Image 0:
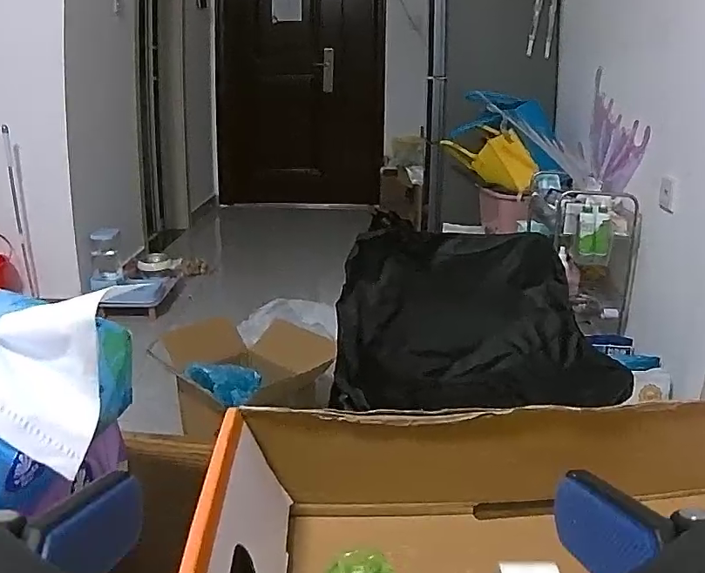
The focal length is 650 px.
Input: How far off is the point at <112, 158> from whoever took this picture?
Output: 9.4 ft
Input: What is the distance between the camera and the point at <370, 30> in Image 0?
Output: 14.0 ft
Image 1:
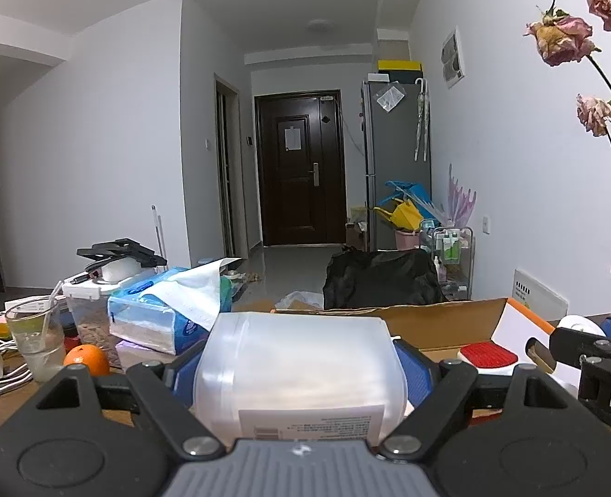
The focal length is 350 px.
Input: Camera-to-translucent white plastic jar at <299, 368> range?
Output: 0.4 ft
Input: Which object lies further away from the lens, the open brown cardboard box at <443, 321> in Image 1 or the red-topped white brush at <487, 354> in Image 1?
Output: the open brown cardboard box
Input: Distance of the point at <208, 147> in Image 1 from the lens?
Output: 10.1 ft
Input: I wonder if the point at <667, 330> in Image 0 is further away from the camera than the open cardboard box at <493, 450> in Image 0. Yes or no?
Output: yes
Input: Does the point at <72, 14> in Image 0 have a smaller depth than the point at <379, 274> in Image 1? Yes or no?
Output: no
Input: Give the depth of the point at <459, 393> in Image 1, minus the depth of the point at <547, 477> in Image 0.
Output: -0.9 ft
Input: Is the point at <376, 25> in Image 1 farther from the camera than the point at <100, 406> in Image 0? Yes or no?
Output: yes
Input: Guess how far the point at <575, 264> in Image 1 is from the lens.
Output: 2.8 ft
